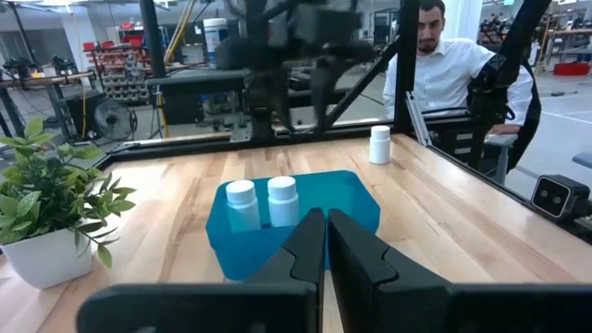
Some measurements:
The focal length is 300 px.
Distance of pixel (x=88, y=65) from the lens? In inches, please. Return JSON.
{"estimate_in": 138.7}
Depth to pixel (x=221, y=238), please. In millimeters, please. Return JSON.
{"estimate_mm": 311}
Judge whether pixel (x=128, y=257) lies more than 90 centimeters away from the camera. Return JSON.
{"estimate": false}
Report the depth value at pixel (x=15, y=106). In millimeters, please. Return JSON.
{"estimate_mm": 3292}
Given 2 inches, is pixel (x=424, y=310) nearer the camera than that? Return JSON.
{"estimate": true}
